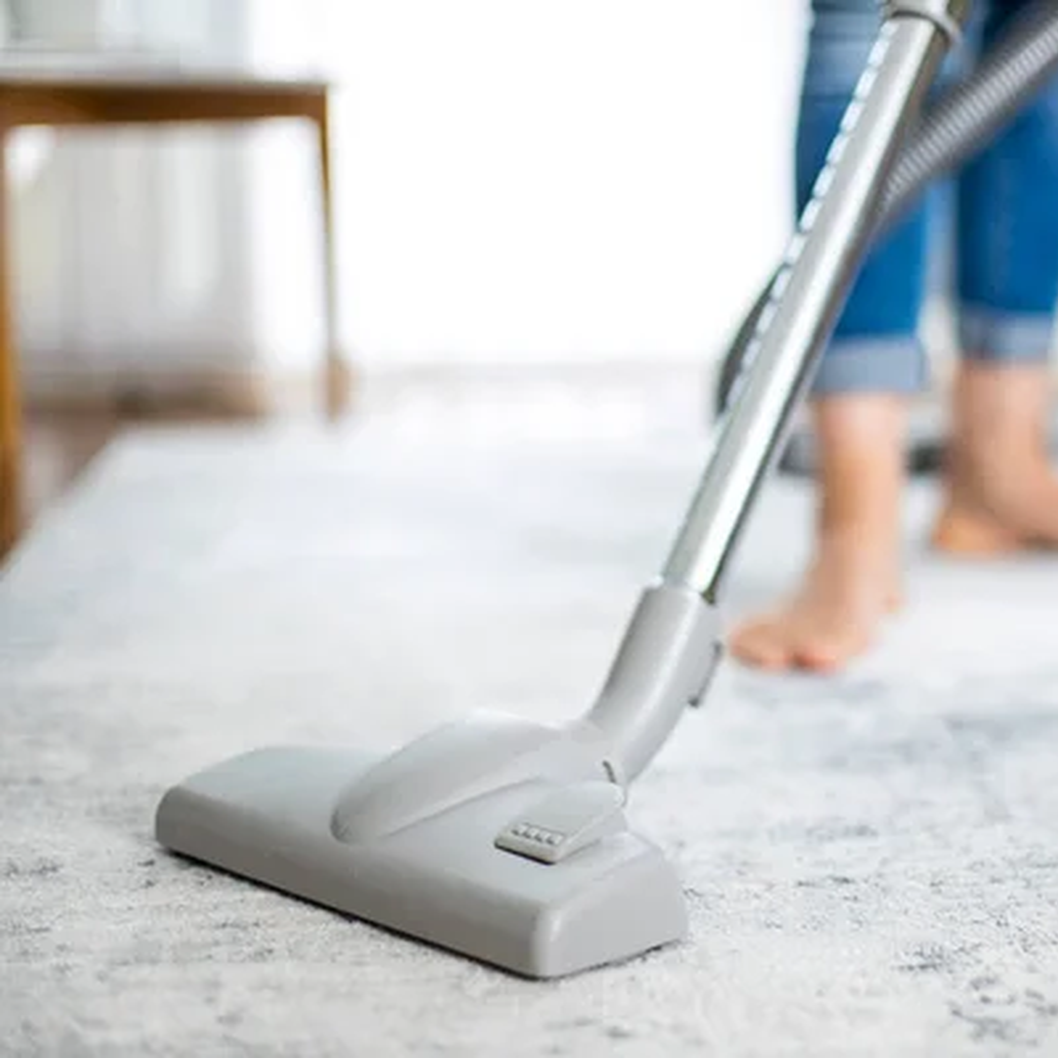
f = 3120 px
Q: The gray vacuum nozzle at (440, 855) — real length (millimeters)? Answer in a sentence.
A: From one end to the other, the gray vacuum nozzle at (440, 855) is roughly 275 millimeters.
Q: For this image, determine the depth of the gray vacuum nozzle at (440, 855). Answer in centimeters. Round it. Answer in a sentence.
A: Measured from the camera, the gray vacuum nozzle at (440, 855) is 162 centimeters away.
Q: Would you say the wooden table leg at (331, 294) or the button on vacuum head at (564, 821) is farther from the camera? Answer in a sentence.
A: In this photo, of the wooden table leg at (331, 294) and the button on vacuum head at (564, 821), the more distant one is the wooden table leg.
